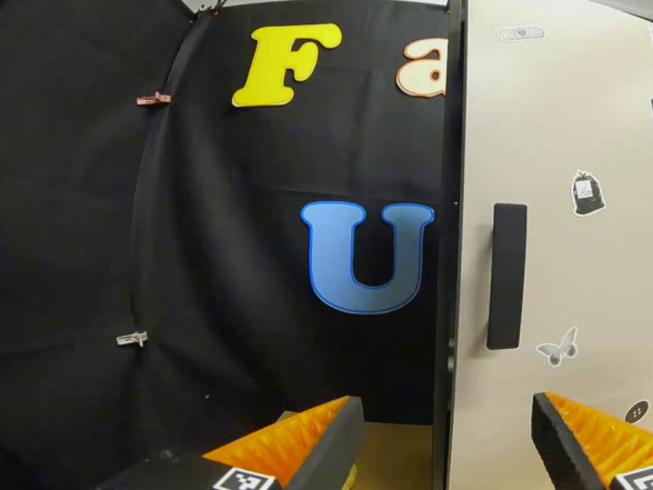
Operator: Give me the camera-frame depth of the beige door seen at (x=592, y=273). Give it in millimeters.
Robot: about 272 millimeters
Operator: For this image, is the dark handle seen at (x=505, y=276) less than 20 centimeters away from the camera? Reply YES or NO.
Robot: NO
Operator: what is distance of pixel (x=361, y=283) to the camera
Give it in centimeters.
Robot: about 85.9 centimeters
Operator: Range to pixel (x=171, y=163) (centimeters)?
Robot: about 94.0 centimeters
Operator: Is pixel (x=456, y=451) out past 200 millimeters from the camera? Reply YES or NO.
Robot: YES
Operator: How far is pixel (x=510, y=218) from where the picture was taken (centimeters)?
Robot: about 27.2 centimeters
